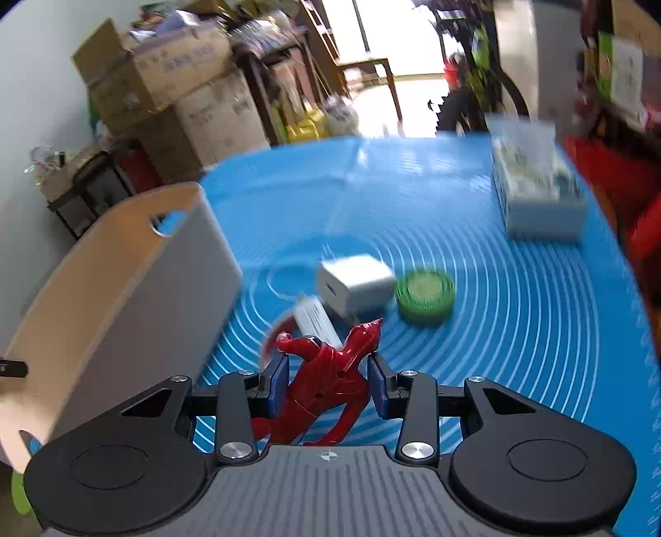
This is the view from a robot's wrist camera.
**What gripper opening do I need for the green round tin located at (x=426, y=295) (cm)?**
4.7 cm

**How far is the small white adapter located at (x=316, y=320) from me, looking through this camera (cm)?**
21.9 cm

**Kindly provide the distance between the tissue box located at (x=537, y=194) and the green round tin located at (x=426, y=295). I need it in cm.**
15.0 cm

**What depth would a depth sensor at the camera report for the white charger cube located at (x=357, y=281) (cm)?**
22.3 cm

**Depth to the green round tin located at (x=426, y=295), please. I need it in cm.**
23.1 cm

